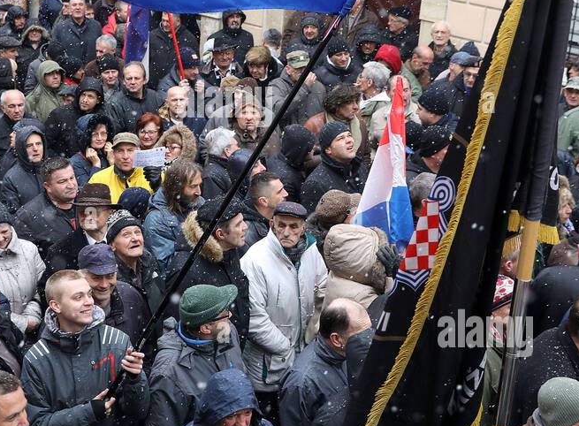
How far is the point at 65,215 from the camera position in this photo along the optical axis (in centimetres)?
643

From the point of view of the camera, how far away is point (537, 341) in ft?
15.1

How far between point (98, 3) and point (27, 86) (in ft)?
8.14

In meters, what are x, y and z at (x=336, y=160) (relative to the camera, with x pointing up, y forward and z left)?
(0.37, 6.96, -0.32)

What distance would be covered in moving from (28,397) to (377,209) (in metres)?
2.46

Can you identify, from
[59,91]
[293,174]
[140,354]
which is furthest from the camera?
[59,91]

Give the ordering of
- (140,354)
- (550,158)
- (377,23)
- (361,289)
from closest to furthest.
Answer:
(550,158)
(140,354)
(361,289)
(377,23)

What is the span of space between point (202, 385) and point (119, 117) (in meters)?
4.33

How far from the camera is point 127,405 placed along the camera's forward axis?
434 cm

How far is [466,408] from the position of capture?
10.4ft

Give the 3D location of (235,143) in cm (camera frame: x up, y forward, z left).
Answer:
(50, 720, 39)

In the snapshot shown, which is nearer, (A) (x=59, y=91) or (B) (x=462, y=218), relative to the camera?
(B) (x=462, y=218)

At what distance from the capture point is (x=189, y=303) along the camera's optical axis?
4471 millimetres

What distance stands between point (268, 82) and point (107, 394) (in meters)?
5.47

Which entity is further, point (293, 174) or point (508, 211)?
point (293, 174)

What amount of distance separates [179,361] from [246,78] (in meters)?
4.98

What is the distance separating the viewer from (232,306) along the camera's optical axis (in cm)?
535

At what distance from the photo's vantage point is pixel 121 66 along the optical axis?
30.1 feet

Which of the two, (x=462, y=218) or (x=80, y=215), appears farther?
(x=80, y=215)

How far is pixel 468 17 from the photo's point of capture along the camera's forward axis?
38.6 ft

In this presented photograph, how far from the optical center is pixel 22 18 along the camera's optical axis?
11935 mm

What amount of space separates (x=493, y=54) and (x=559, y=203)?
377cm

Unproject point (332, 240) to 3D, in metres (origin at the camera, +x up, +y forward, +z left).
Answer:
(-0.14, 5.29, -0.23)
